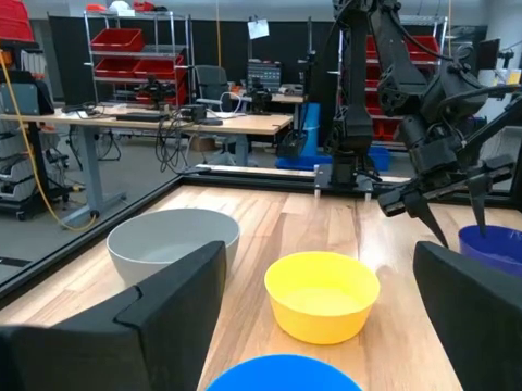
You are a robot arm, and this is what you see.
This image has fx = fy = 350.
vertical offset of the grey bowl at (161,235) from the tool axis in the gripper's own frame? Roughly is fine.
In the end effector's frame, the vertical correction needed to align with the grey bowl at (161,235) is 6 inches down.
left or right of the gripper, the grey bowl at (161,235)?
The grey bowl at (161,235) lies to the gripper's left.
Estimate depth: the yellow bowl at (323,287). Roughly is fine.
The depth of the yellow bowl at (323,287) is 16 inches.
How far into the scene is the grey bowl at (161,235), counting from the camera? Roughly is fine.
Looking through the camera, the grey bowl at (161,235) is about 19 inches away.
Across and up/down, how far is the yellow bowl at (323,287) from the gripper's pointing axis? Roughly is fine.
The alignment correction needed for the yellow bowl at (323,287) in the gripper's frame is 1 inch right and 7 inches down.
